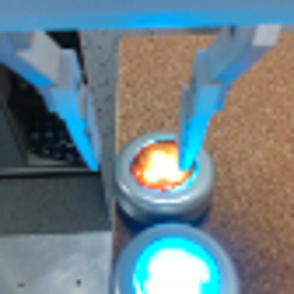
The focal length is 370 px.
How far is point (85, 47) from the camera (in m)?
1.037
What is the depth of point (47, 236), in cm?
71.9
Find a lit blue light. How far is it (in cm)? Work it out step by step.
Pixel: (176, 264)
Edges: (120, 259), (229, 259)
Size in pixels = 229 - 120 = 109 px
Real size ≈ 5.7 cm
Depth = focal length * real size / size in pixels = 370 * 5.7 / 109 = 19.3 cm
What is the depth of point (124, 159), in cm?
24.4
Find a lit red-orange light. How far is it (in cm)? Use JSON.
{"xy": [162, 169], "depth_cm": 23.1}
